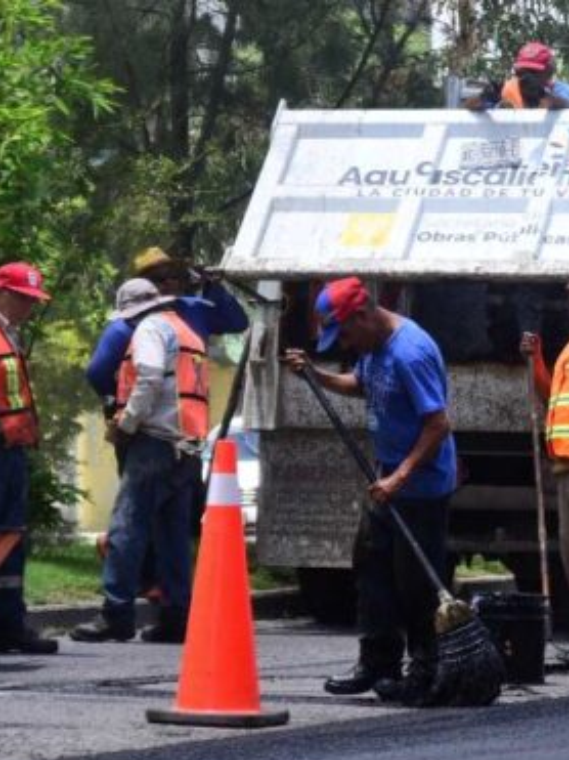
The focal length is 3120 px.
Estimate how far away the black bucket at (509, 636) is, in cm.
1235.9
